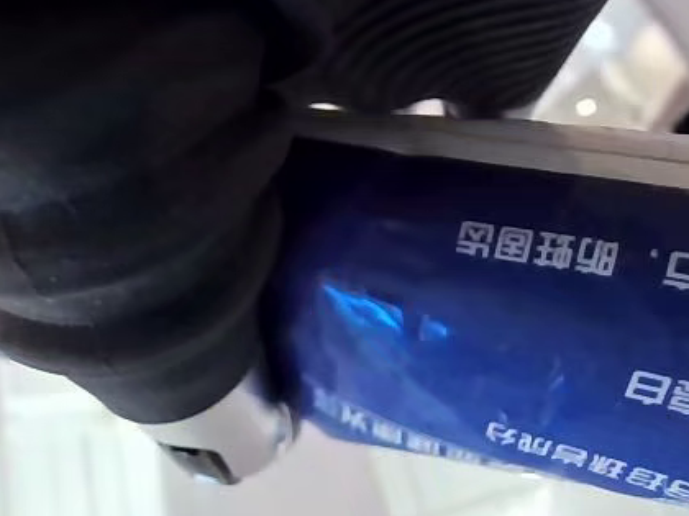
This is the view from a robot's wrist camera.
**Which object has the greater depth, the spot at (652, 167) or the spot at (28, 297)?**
spot at (652, 167)

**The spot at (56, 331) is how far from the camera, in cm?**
6.6

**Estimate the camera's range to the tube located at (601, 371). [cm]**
7.7

